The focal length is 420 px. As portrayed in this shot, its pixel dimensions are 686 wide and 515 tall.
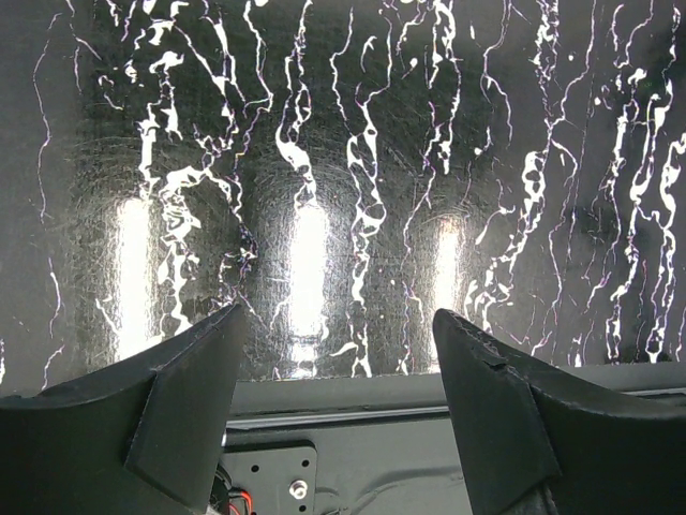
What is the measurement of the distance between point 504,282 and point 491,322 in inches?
1.50

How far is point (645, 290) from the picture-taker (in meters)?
0.435

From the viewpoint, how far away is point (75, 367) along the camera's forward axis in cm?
28.7

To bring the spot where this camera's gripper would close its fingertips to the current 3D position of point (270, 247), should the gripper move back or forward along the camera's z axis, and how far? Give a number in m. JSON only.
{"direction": "forward", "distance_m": 0.166}

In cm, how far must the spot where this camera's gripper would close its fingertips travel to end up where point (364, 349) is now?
20.8

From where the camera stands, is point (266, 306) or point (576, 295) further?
point (576, 295)

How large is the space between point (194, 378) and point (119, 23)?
272 mm

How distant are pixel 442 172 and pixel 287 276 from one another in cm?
15.4

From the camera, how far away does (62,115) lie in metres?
0.265

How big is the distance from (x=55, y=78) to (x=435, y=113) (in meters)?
0.269

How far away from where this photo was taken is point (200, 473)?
103 millimetres

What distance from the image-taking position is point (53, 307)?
0.278 m

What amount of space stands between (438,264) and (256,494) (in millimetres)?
240

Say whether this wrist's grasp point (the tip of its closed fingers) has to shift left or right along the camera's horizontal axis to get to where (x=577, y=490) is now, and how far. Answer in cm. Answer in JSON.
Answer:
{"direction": "right", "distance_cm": 3.8}

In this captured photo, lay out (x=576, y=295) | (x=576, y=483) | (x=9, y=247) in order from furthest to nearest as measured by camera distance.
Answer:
(x=576, y=295)
(x=9, y=247)
(x=576, y=483)

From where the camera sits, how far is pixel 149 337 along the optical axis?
298 millimetres

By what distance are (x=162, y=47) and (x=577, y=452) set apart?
31.6cm

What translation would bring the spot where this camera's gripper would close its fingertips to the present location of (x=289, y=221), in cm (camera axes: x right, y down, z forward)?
(-3.9, -4.9, 16.7)

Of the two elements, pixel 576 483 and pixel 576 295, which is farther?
pixel 576 295

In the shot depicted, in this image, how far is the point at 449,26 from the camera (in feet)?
1.092

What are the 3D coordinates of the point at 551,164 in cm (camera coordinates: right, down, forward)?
(18.9, -8.8, 37.9)

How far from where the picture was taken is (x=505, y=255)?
1.237 ft

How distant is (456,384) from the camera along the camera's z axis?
123 mm

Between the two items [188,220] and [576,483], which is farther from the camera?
[188,220]

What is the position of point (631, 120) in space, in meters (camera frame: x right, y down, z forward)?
(0.277, -0.136, 0.399)

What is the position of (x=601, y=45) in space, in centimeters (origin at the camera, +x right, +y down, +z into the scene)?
(23.5, -19.7, 37.8)

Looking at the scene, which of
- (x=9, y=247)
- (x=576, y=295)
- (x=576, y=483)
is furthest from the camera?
(x=576, y=295)
